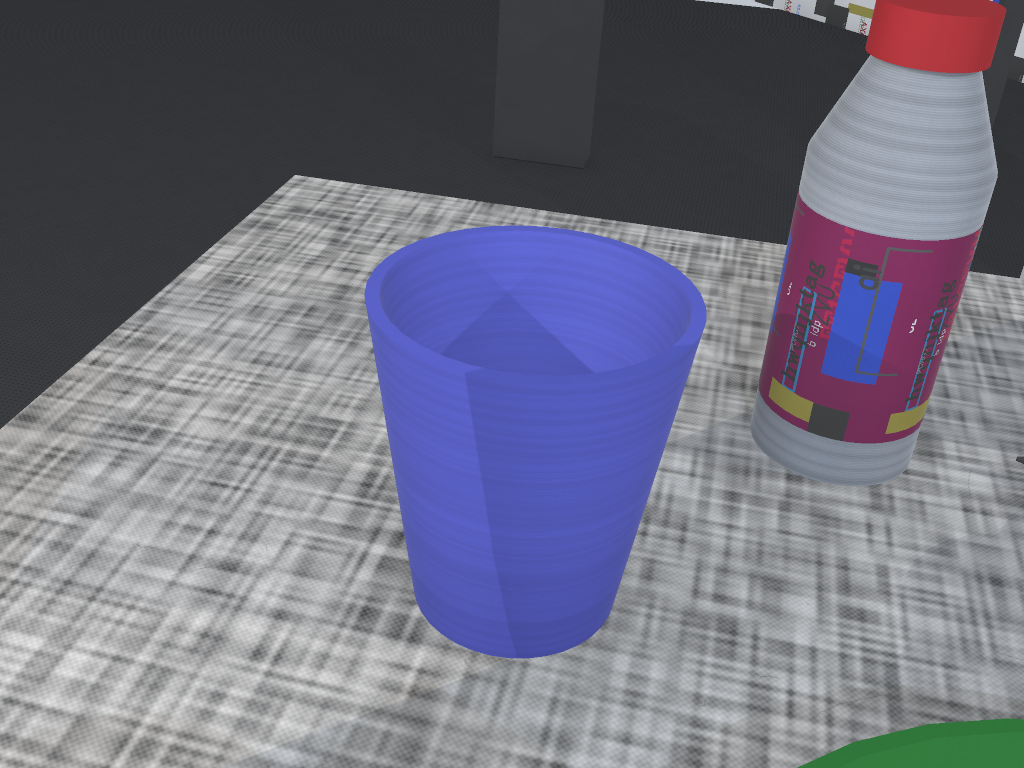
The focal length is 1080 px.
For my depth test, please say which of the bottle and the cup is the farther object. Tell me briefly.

I think the bottle.

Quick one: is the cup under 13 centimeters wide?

yes

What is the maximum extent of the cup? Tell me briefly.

About 9.6 centimeters, I think.

